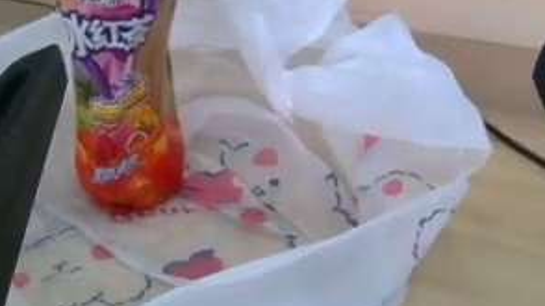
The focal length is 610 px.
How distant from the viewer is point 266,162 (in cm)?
40.9

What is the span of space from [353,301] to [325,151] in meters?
0.143

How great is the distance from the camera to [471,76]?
0.539 meters

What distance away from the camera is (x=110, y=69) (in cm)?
30.3

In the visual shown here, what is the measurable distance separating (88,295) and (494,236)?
23.6cm

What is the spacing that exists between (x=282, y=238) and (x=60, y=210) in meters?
0.136

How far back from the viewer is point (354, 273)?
26.9cm

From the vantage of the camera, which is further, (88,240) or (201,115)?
(201,115)

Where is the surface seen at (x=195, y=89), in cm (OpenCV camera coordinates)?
(-5.6, -4.6, 43.2)

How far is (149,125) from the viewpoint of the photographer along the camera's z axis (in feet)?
1.112

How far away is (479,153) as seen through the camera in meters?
0.335

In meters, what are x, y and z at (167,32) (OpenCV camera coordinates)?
(-0.056, -0.064, 0.314)

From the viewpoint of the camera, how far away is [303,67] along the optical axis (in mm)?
340

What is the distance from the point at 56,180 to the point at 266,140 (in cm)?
13.9

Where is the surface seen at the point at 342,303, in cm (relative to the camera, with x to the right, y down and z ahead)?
(2.9, 6.3, 26.3)

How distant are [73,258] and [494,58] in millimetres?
423

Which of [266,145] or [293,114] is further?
[266,145]

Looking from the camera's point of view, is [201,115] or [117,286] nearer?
[117,286]

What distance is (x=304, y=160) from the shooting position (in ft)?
1.325

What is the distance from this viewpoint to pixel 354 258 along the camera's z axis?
271 mm

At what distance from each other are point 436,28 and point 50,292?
456 millimetres
